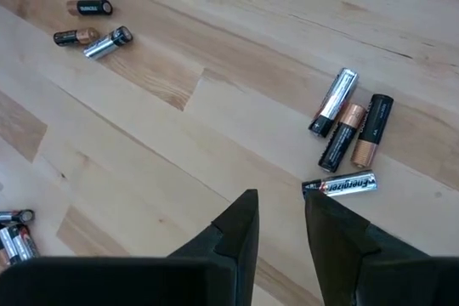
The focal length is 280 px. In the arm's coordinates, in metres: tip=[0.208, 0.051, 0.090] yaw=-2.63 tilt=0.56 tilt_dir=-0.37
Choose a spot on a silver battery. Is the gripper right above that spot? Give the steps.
Silver battery: pixel (340, 184)
Going straight down, the gripper lands at: (319, 190)
Offset right in the image ≈ 0.016 m
Offset up in the image ≈ 0.005 m
Image right, in the arm's axes = (cos(yaw), sin(yaw)) = (cos(-2.63), sin(-2.63)) = (-0.872, -0.490)
Image up, in the arm's axes = (-sin(yaw), cos(yaw)) = (0.490, -0.872)
Move = offset right × image right + offset up × image up = 0.016 × (-0.872, -0.490) + 0.005 × (0.490, -0.872) = (-0.012, -0.012) m
Target = tip + move = (0.208, 0.051) + (-0.012, -0.012) = (0.196, 0.039) m
Distance to move = √((-0.012)² + (-0.012)²) = 0.017 m
Lined up (within 0.02 m)? 0.017 < 0.02, so yes
